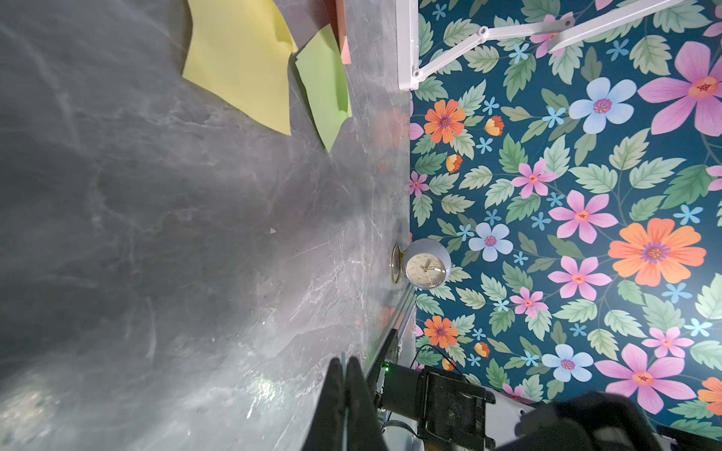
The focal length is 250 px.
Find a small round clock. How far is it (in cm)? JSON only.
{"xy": [425, 259], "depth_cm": 45.7}
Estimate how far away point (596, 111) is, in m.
0.463
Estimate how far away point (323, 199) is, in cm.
23.8
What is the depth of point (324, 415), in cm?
6.8
